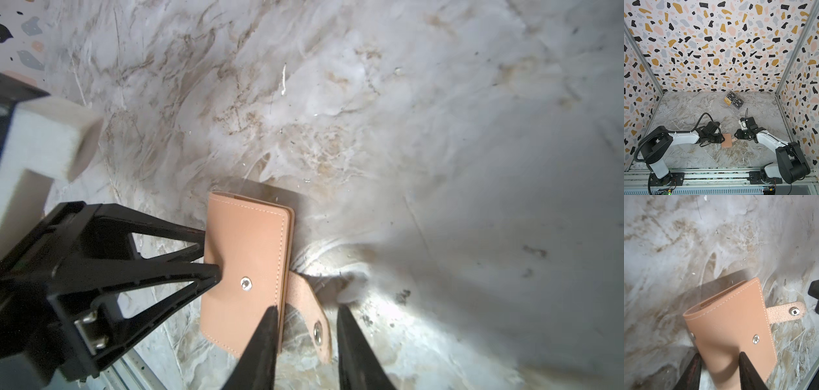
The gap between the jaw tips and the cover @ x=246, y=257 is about 0.071 m.
